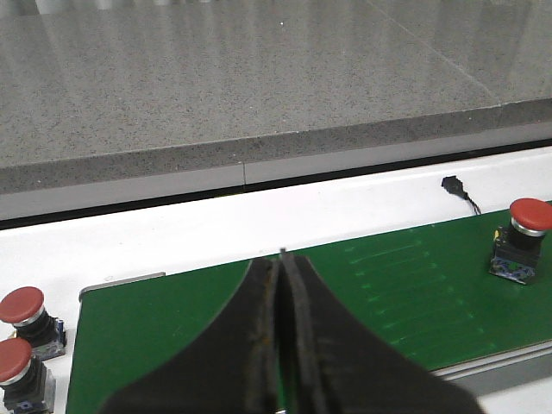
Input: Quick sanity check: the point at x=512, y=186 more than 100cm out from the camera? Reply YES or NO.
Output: NO.
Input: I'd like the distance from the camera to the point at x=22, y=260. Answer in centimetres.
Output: 52.4
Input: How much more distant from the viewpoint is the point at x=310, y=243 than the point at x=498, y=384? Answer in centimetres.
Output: 15.5
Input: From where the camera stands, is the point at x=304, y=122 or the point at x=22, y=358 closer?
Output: point at x=22, y=358
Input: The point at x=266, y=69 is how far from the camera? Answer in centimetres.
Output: 72.5
